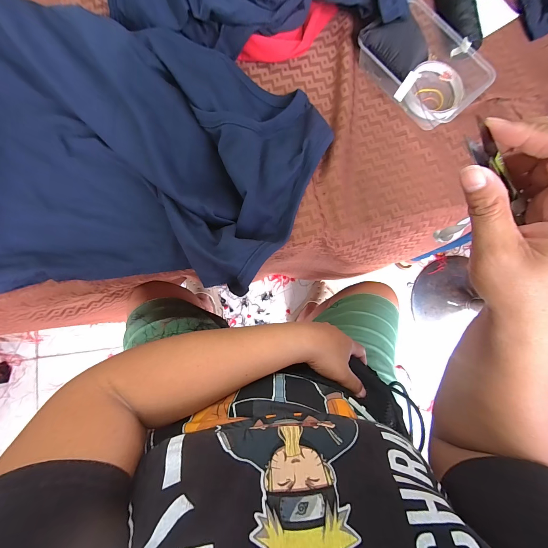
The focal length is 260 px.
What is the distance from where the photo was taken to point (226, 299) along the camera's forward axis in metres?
0.994

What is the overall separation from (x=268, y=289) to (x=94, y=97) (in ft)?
2.524

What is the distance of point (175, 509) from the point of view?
15.0cm

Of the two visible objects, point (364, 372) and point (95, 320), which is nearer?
point (364, 372)

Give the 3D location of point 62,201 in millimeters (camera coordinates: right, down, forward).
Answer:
(-262, -90, 324)

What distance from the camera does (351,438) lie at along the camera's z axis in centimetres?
20.3

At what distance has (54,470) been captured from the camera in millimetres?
151

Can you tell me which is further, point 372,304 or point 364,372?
point 372,304

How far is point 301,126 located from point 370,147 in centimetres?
10.6

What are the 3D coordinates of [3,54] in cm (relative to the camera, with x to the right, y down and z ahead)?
(-34.6, -28.0, 33.4)

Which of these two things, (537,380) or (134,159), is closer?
(537,380)

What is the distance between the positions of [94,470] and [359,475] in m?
0.169

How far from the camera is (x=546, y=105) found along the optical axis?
0.400 meters

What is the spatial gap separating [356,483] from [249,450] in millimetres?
76

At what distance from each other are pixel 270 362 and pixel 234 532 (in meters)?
0.134

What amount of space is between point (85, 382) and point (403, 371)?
1.032 metres

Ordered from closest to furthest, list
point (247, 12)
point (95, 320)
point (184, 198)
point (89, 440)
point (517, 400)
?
point (89, 440) < point (517, 400) < point (184, 198) < point (247, 12) < point (95, 320)

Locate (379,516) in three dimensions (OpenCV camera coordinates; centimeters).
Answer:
(6.5, 14.9, 16.0)

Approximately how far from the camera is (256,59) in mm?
370

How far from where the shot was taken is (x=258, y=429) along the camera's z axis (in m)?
0.206

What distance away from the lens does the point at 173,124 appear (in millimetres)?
297

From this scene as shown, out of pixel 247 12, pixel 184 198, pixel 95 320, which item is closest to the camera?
pixel 184 198

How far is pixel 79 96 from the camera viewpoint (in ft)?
1.034
